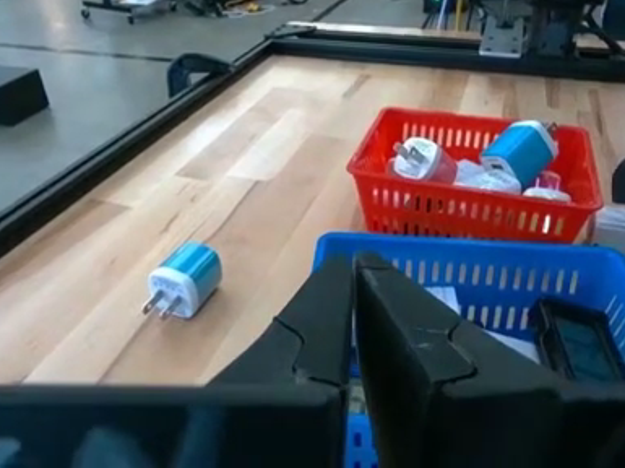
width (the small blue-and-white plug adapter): 1.9 inches
